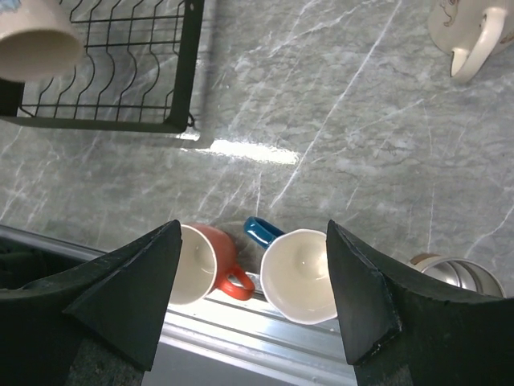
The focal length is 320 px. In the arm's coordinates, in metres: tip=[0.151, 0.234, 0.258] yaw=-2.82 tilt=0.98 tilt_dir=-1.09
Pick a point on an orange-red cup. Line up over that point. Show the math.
Orange-red cup: at (201, 275)
Going straight down, the gripper lands at: (308, 222)
Gap right in the picture ≈ -0.127 m
Gap up in the picture ≈ -0.064 m
Picture right, in the arm's axes = (cos(yaw), sin(yaw)) = (cos(-2.82), sin(-2.82)) = (-0.949, -0.316)
Picture up, in the arm's axes = (-sin(yaw), cos(yaw)) = (0.316, -0.949)
Move = gap right × picture right + gap up × picture up = -0.127 × (-0.949, -0.316) + (-0.064) × (0.316, -0.949) = (0.100, 0.101) m
Target = tip + move = (0.151, 0.234) + (0.100, 0.101) = (0.251, 0.335) m
Distance to move = √(0.100² + 0.101²) = 0.142 m
Lined up before the move (within 0.02 m)? 0.142 ≥ 0.02, so no
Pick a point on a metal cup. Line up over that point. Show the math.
Metal cup: at (450, 269)
Going straight down, the gripper lands at: (308, 222)
Gap right in the picture ≈ 0.159 m
Gap up in the picture ≈ -0.053 m
Picture right, in the arm's axes = (cos(yaw), sin(yaw)) = (cos(-2.82), sin(-2.82)) = (-0.949, -0.316)
Picture up, in the arm's axes = (-sin(yaw), cos(yaw)) = (0.316, -0.949)
Move = gap right × picture right + gap up × picture up = 0.159 × (-0.949, -0.316) + (-0.053) × (0.316, -0.949) = (-0.168, 0.000) m
Target = tip + move = (0.151, 0.234) + (-0.168, 0.000) = (-0.017, 0.234) m
Distance to move = √((-0.168)² + 0.000²) = 0.168 m
Lined up before the move (within 0.02 m)? 0.168 ≥ 0.02, so no
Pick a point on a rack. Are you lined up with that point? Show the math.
Rack: at (131, 84)
Going straight down, the gripper lands at: (308, 222)
Gap right in the picture ≈ -0.255 m
Gap up in the picture ≈ 0.201 m
Picture right, in the arm's axes = (cos(yaw), sin(yaw)) = (cos(-2.82), sin(-2.82)) = (-0.949, -0.316)
Picture up, in the arm's axes = (-sin(yaw), cos(yaw)) = (0.316, -0.949)
Move = gap right × picture right + gap up × picture up = -0.255 × (-0.949, -0.316) + 0.201 × (0.316, -0.949) = (0.306, -0.110) m
Target = tip + move = (0.151, 0.234) + (0.306, -0.110) = (0.457, 0.124) m
Distance to move = √(0.306² + (-0.110)²) = 0.325 m
Lined up (within 0.02 m)? 0.325 ≥ 0.02, so no
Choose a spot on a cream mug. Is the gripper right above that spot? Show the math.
Cream mug: at (471, 30)
Going straight down, the gripper lands at: (308, 222)
Gap right in the picture ≈ 0.173 m
Gap up in the picture ≈ 0.194 m
Picture right, in the arm's axes = (cos(yaw), sin(yaw)) = (cos(-2.82), sin(-2.82)) = (-0.949, -0.316)
Picture up, in the arm's axes = (-sin(yaw), cos(yaw)) = (0.316, -0.949)
Move = gap right × picture right + gap up × picture up = 0.173 × (-0.949, -0.316) + 0.194 × (0.316, -0.949) = (-0.103, -0.239) m
Target = tip + move = (0.151, 0.234) + (-0.103, -0.239) = (0.048, -0.005) m
Distance to move = √((-0.103)² + (-0.239)²) = 0.260 m
Lined up (within 0.02 m)? 0.260 ≥ 0.02, so no
